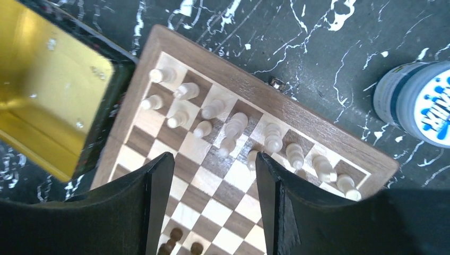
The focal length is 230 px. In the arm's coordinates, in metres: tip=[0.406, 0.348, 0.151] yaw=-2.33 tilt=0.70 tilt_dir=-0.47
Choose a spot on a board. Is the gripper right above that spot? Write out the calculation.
Board: pixel (212, 197)
Going straight down, the gripper lands at: (236, 129)
Offset right in the picture ~ -0.031 m
Offset up in the picture ~ -0.088 m
Picture right, in the arm's axes = (cos(yaw), sin(yaw)) = (cos(-2.33), sin(-2.33)) = (-0.688, -0.725)
Picture up, in the arm's axes = (-sin(yaw), cos(yaw)) = (0.725, -0.688)
Move = offset right * picture right + offset up * picture up = -0.031 * (-0.688, -0.725) + (-0.088) * (0.725, -0.688) = (-0.042, 0.083) m
New position = tip + move = (0.406, 0.348) + (-0.042, 0.083) = (0.364, 0.431) m
Length of the move = sqrt((-0.042)**2 + 0.083**2) = 0.093 m
Lined up (within 0.02 m)? 0.093 >= 0.02, so no
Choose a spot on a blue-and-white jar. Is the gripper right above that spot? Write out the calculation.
Blue-and-white jar: pixel (419, 101)
Going straight down, the gripper lands at: (236, 129)
Offset right in the picture ~ 0.143 m
Offset up in the picture ~ 0.034 m
Picture right, in the arm's axes = (cos(yaw), sin(yaw)) = (cos(-2.33), sin(-2.33)) = (-0.688, -0.725)
Picture up, in the arm's axes = (-sin(yaw), cos(yaw)) = (0.725, -0.688)
Move = offset right * picture right + offset up * picture up = 0.143 * (-0.688, -0.725) + 0.034 * (0.725, -0.688) = (-0.074, -0.127) m
New position = tip + move = (0.406, 0.348) + (-0.074, -0.127) = (0.332, 0.221) m
Length of the move = sqrt((-0.074)**2 + (-0.127)**2) = 0.147 m
Lined up (within 0.02 m)? 0.147 >= 0.02, so no
